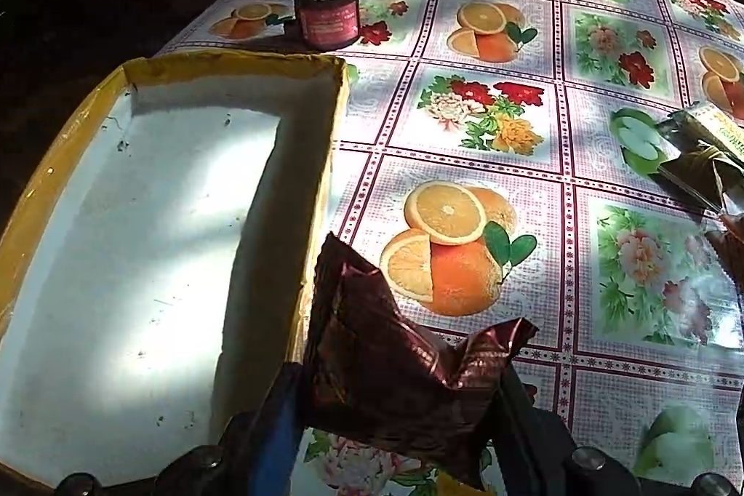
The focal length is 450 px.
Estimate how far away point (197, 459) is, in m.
0.074
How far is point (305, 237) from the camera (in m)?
0.244
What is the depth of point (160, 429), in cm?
17.9
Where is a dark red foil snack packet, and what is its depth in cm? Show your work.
Pixel: (392, 387)
Edges: (310, 326), (493, 394)
Size in pixels = √((493 - 310)² + (394 - 326)²) = 195 px
Physical size ≈ 4.5 cm
Depth = focal length · physical size / size in pixels = 450 · 4.5 / 195 = 10.4 cm
